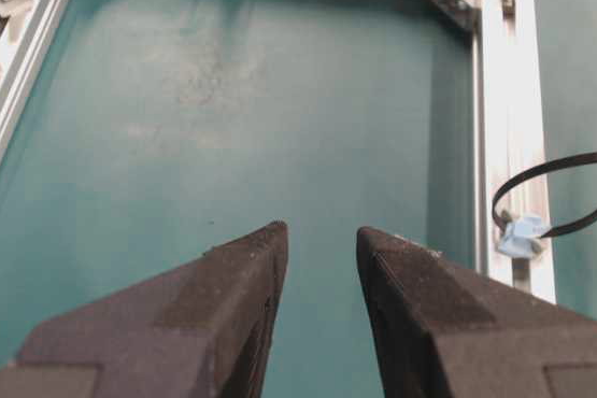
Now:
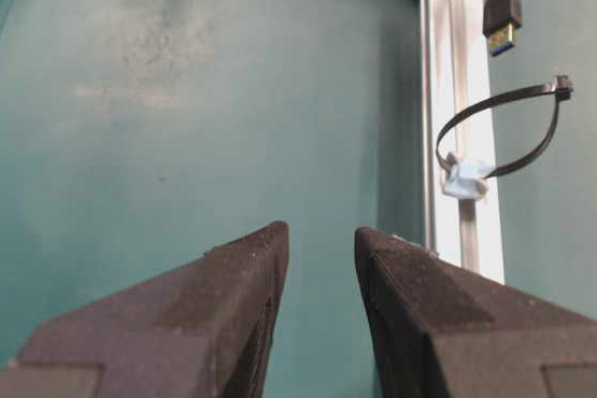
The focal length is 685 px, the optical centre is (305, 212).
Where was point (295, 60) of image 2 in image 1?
[346, 107]
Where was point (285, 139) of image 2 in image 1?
[335, 187]
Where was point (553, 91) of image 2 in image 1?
out of view
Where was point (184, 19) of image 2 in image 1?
[237, 62]
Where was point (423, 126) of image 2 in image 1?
[475, 183]
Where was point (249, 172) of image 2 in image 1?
[297, 219]
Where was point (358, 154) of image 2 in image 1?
[408, 205]
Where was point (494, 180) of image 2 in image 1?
[550, 241]
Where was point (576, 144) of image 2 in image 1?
out of view
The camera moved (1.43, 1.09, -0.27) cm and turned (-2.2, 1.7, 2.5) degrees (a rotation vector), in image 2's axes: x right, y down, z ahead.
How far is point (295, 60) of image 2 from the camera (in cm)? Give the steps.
In image 1: (346, 107)
Lens distortion: small
Corrected for the turn = (346, 107) rotated by (2.2, -1.7, -2.5) degrees = (321, 79)
Disparity in x = 321 - 295 = 26 px
Pixels from centre = 321 - 305 = 16 px
Depth = (focal length * move right - pixels from centre * move ahead) / disparity = (685 * 1.43 - 16 * (-0.27)) / 26 = (979.55 - (-4.32)) / 26 = 983.87 / 26 = 37.8 cm
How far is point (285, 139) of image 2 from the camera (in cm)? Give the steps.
In image 1: (335, 187)
Lens distortion: small
Corrected for the turn = (335, 187) rotated by (2.2, -1.7, -2.5) degrees = (313, 160)
Disparity in x = 313 - 285 = 28 px
Pixels from centre = 313 - 305 = 8 px
Depth = (focal length * move right - pixels from centre * move ahead) / disparity = (685 * 1.43 - 8 * (-0.27)) / 28 = (979.55 - (-2.16)) / 28 = 981.71 / 28 = 35.1 cm
